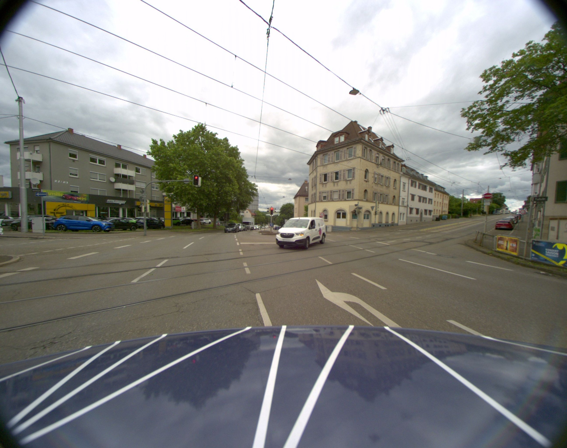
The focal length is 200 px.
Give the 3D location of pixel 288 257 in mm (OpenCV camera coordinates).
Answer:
(202, 1457, 9394)

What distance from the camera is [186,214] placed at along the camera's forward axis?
60874mm

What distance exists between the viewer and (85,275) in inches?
235

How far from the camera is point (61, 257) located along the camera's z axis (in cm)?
848

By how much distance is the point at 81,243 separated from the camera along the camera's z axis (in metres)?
13.5

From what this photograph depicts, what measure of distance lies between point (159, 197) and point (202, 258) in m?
48.5

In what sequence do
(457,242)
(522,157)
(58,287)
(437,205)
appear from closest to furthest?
(58,287) → (522,157) → (457,242) → (437,205)

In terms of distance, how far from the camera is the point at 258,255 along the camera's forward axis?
9.63 m

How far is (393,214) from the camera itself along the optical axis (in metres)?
36.6

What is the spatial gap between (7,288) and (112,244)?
31.6 feet

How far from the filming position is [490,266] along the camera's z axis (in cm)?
855

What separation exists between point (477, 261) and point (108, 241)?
2350 centimetres

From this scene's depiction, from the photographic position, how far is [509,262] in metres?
9.60

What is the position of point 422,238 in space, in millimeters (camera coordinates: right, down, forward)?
(13478, 1163, 19448)

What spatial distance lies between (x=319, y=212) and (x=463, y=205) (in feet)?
249

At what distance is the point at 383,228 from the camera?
3222 cm

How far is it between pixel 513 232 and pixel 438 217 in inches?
1292

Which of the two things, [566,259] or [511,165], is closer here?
[566,259]

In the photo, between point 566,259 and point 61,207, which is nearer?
point 566,259

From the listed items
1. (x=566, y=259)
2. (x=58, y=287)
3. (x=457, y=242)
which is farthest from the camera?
(x=457, y=242)

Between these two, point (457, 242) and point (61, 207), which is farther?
point (61, 207)

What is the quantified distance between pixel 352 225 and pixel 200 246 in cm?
2350

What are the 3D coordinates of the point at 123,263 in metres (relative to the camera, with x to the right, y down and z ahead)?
(-6.11, 1.42, 7.56)
